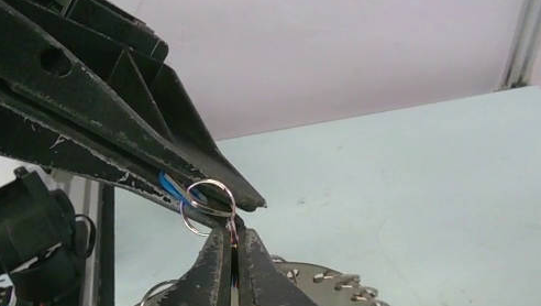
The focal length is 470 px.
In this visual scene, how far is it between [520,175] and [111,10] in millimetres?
602

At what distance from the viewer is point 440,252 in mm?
534

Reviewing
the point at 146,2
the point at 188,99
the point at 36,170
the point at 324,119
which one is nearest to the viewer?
the point at 188,99

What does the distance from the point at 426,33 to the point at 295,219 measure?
0.411 meters

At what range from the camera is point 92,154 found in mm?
150

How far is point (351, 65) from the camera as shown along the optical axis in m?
0.796

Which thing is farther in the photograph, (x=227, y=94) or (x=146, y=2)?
(x=227, y=94)

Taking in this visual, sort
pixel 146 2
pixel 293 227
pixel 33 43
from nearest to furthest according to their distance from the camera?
pixel 33 43, pixel 293 227, pixel 146 2

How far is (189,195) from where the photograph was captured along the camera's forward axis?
15.4 centimetres

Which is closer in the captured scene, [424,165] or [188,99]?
[188,99]

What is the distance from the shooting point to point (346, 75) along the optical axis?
0.805m

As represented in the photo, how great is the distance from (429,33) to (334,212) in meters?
0.382

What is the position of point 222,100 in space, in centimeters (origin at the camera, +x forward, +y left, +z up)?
(77.4, 8.0, 8.4)

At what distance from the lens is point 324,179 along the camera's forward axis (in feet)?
2.120

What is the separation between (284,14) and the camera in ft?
2.363

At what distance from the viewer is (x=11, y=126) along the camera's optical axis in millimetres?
141

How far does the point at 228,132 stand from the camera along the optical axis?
811 mm

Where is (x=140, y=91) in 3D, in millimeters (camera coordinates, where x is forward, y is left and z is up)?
(173, 48, 22)

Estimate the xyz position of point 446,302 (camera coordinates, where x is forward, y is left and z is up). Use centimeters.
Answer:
(47.9, -17.7, -15.0)

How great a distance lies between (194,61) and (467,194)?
42.8cm

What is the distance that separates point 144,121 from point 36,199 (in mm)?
319

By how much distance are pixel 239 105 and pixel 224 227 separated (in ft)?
2.109

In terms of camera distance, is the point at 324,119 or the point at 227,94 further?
the point at 324,119
